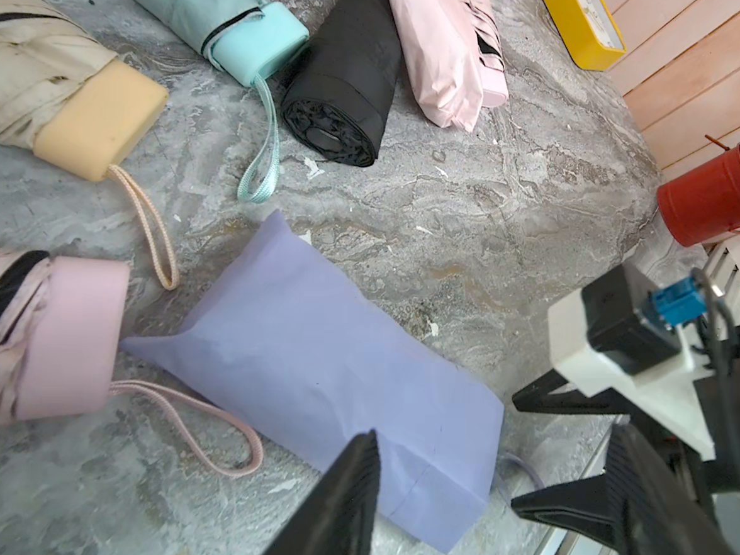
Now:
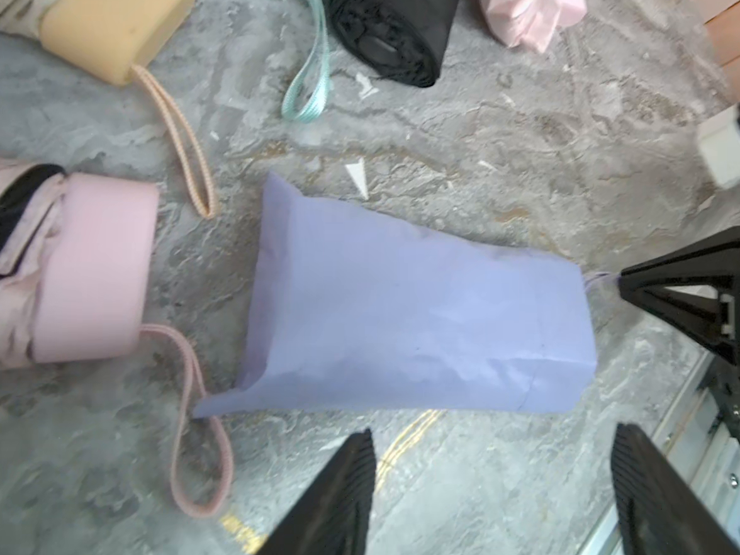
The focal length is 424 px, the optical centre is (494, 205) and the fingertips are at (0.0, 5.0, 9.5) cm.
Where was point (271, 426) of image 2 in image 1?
[223, 473]
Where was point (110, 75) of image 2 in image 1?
[90, 174]
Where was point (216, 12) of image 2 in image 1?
[182, 115]
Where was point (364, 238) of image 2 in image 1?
[308, 298]
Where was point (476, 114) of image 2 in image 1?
[412, 186]
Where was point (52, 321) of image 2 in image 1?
[35, 381]
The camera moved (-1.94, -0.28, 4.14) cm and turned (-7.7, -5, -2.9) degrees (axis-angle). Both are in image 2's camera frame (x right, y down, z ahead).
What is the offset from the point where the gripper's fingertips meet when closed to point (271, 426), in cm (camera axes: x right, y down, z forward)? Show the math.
In image 1: (223, 473)
Lens distortion: small
Corrected for the turn = (223, 473) rotated by (7.7, 5, 2.9) degrees = (278, 377)
Parallax in y = 377 - 426 = -49 px
Pixels from centre = 377 - 205 = 172 px
Depth = (focal length * move down - pixels from centre * move ahead) / parallax = (424 * (-0.28) - 172 * 4.14) / (-49) = (-118.72 - 712.08) / (-49) = -830.8 / (-49) = 17.0 cm
Right of the camera: about -8.9 cm
Down from the camera: about 8.3 cm
From the fingertips = (right, down, depth) - fingertips = (-8.9, 8.3, 17.0) - (0.0, 5.0, 9.5) = (-8.9, 3.3, 7.5) cm
Between the fingers? no
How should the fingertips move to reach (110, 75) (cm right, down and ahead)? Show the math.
In image 1: (90, 174)
Lens distortion: small
Corrected for the turn = (90, 174) rotated by (7.7, 5, 2.9) degrees = (151, 102)
Parallax in x = 151 - 110 = 41 px
Pixels from centre = 151 - 494 = -343 px
Depth = (focal length * move right - pixels from centre * move ahead) / parallax = (424 * (-1.94) - (-343) * 4.14) / 41 = (-822.56 - (-1420.02)) / 41 = 597.46 / 41 = 14.6 cm
Right of the camera: about -13.2 cm
Down from the camera: about -4.2 cm
From the fingertips = (right, down, depth) - fingertips = (-13.2, -4.2, 14.6) - (0.0, 5.0, 9.5) = (-13.2, -9.2, 5.1) cm
Between the fingers? no
